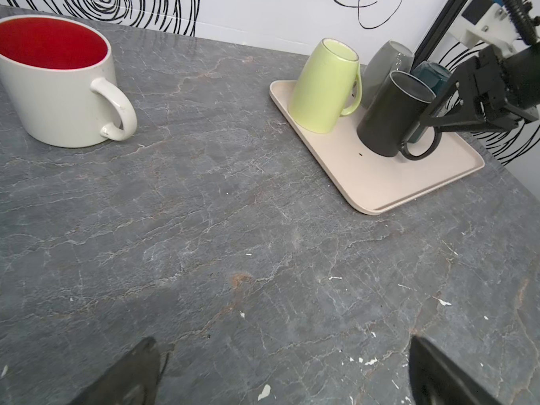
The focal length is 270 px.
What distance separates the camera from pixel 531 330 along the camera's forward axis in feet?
1.00

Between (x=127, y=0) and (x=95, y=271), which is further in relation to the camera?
(x=127, y=0)

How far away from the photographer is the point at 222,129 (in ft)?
1.17

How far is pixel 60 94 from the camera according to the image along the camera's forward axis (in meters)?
0.23

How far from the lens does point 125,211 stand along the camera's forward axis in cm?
25.3

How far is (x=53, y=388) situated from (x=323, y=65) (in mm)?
387

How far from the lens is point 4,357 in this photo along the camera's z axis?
176 mm

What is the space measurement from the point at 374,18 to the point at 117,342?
2.472 ft

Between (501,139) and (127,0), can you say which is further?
(501,139)

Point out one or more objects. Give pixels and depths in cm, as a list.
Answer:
- grey mug (387, 61): 45.2 cm
- teal mug (431, 74): 40.8 cm

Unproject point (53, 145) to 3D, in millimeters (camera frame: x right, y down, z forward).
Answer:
(-205, -51, 266)

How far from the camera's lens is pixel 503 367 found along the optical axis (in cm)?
26.5

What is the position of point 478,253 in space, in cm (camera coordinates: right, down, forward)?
(29.4, 6.7, 35.8)

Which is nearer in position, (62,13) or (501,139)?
(62,13)

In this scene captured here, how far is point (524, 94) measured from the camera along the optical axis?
0.853 feet

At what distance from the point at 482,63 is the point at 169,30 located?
0.50 meters

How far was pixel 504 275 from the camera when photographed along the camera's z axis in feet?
1.14

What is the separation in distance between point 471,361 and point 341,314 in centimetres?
14.5
